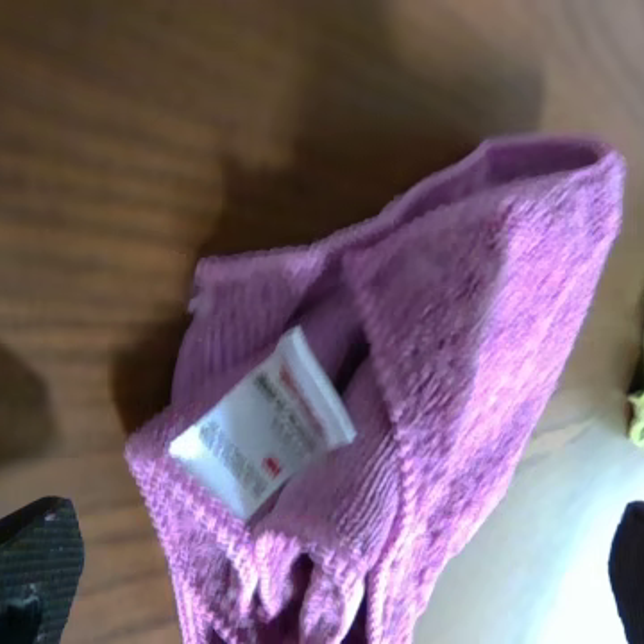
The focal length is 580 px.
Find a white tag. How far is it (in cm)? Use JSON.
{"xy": [278, 421], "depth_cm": 10.8}
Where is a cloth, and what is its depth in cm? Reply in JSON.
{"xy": [437, 297], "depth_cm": 11.4}
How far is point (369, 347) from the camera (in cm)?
11.6
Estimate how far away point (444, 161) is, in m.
0.174
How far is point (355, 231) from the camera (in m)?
0.126
